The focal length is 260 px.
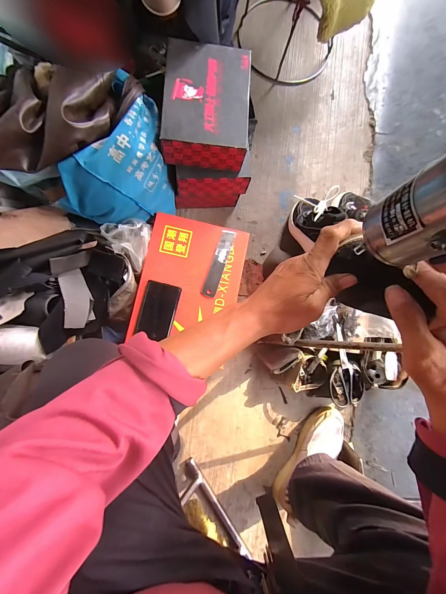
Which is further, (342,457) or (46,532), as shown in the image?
(342,457)

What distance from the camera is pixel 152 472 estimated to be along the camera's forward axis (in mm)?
308

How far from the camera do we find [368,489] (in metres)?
0.462

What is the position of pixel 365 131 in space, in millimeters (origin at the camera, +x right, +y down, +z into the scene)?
(407, -474, 753)

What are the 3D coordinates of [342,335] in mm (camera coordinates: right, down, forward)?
(284, 92, 630)

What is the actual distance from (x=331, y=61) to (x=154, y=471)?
3.456 feet

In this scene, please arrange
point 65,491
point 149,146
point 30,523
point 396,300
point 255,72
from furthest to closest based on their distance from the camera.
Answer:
point 255,72
point 149,146
point 396,300
point 65,491
point 30,523

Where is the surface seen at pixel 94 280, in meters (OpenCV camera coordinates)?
(-0.277, -0.036, 0.566)

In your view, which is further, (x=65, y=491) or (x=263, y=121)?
(x=263, y=121)

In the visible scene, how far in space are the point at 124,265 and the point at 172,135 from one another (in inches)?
10.42

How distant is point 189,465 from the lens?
2.053 feet

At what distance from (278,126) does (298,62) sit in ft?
0.617

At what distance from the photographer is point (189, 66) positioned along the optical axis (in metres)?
0.494

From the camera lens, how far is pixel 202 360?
265 mm

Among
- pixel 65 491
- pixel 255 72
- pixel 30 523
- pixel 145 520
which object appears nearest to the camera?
pixel 30 523

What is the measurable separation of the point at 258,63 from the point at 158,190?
1.673ft

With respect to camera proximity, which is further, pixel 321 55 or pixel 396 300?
pixel 321 55

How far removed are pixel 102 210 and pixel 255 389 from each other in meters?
0.544

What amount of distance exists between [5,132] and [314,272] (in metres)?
0.483

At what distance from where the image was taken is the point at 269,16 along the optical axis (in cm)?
72.2

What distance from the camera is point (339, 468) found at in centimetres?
54.3

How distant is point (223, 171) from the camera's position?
1.845 ft

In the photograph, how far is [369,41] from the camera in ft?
2.478
